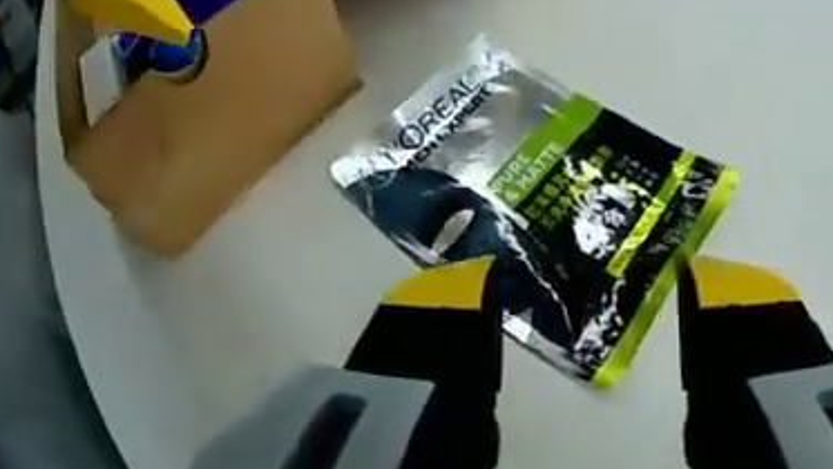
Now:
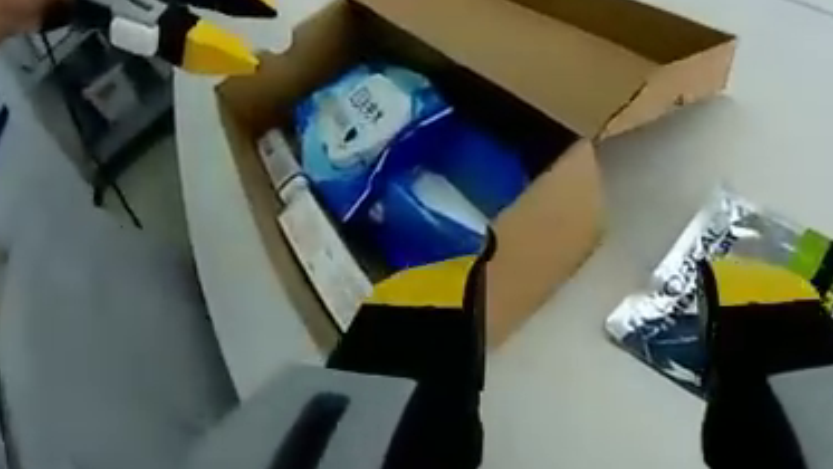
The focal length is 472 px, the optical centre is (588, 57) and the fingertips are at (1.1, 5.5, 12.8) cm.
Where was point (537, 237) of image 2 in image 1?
[261, 61]
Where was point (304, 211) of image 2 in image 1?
[99, 51]
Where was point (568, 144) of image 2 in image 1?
out of view
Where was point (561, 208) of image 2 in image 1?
[284, 28]
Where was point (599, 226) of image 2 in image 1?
[343, 68]
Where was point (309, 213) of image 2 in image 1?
[102, 52]
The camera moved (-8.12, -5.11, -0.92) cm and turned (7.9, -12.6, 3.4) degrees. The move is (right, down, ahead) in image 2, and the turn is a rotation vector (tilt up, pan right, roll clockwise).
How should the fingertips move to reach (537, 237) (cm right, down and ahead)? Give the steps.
In image 1: (261, 61)
Lens distortion: too large to triangulate
Depth ≈ 20.6 cm
Right of the camera ≈ -2.4 cm
Down from the camera ≈ 8.4 cm
From the fingertips = (right, down, depth) - fingertips = (-2.4, 8.4, 20.6) - (1.1, 5.5, 12.8) = (-3.5, 2.9, 7.8) cm
Between the fingers? no
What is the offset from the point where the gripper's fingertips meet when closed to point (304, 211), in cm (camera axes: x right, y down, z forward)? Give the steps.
In image 1: (99, 51)
Lens distortion: too large to triangulate
Depth ≈ 22.8 cm
Right of the camera ≈ -16.5 cm
Down from the camera ≈ 9.0 cm
From the fingertips = (right, down, depth) - fingertips = (-16.5, 9.0, 22.8) - (1.1, 5.5, 12.8) = (-17.6, 3.5, 10.0) cm
Between the fingers? no
